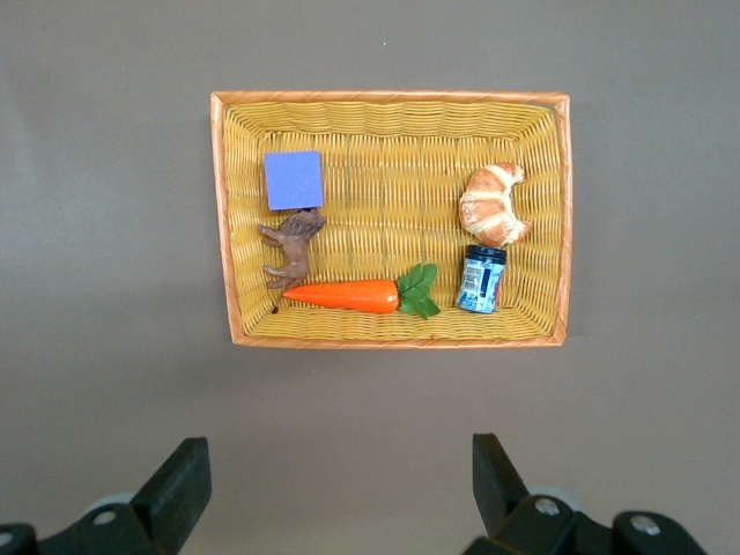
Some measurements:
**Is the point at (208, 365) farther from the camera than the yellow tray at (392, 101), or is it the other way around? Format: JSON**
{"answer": "point at (208, 365)"}

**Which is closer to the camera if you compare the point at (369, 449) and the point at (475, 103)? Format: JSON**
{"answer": "point at (475, 103)"}

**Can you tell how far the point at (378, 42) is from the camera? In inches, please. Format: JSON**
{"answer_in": 21.0}

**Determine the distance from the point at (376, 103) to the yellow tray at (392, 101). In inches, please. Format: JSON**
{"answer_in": 0.7}

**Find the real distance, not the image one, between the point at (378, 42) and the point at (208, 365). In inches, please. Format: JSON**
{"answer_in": 18.1}

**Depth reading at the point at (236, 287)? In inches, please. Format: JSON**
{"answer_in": 20.0}

